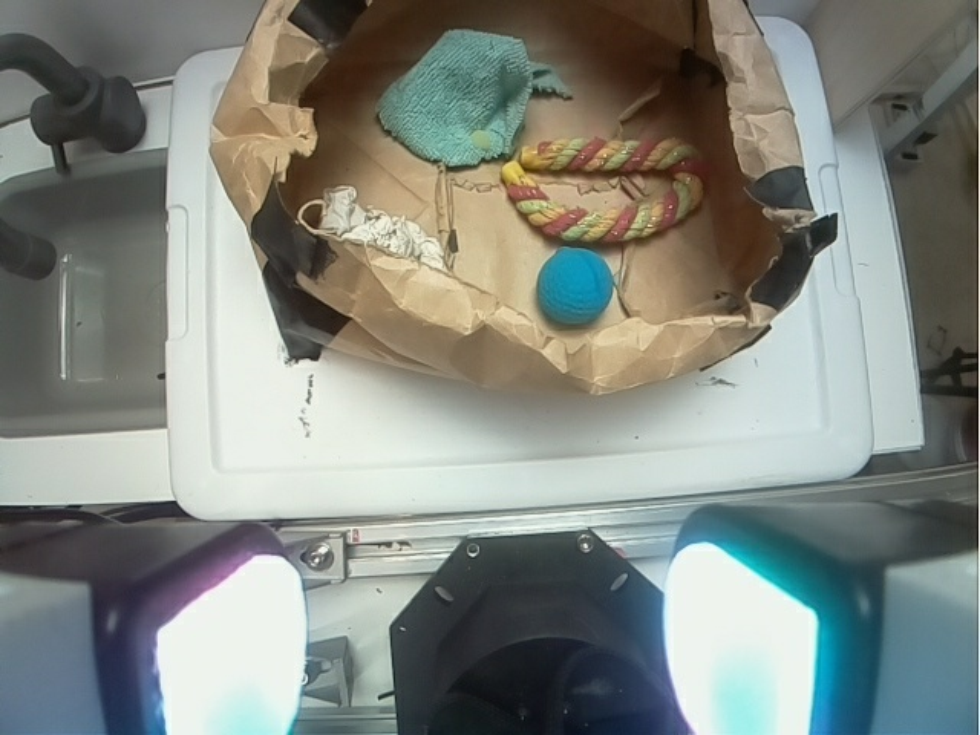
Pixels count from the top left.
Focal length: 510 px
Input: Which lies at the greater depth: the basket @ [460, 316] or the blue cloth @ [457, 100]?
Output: The blue cloth
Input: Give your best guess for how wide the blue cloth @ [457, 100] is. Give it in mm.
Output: 82 millimeters
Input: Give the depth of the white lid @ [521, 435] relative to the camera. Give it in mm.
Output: 281 millimeters
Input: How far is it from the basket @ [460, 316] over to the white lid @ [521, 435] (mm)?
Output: 118 millimeters
